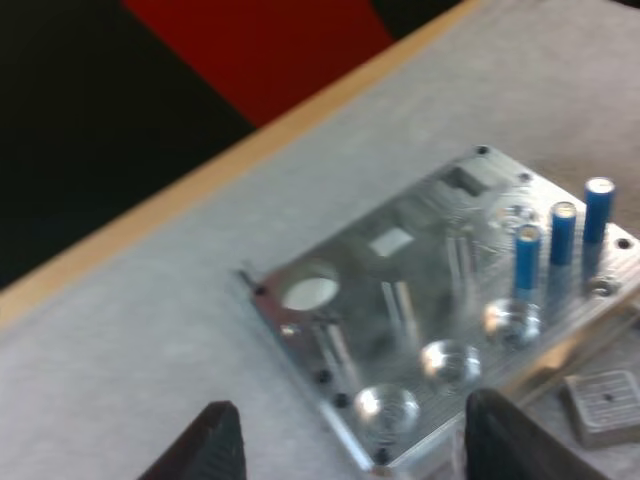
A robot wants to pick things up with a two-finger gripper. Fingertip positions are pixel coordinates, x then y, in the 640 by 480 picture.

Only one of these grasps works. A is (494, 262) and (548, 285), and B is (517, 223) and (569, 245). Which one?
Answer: A

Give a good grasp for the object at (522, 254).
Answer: [[486, 263], [566, 278]]

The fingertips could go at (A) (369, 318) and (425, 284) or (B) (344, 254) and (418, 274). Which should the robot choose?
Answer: A

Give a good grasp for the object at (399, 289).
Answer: [[363, 290], [440, 318]]

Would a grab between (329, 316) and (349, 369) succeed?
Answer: Yes

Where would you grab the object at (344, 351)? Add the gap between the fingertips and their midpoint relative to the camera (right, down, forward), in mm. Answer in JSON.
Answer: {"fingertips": [[309, 356], [362, 333]], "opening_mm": 39, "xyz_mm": [2, 63, 406]}

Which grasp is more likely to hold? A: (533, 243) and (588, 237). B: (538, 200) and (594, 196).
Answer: A

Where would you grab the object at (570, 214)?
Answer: [[531, 240], [590, 239]]

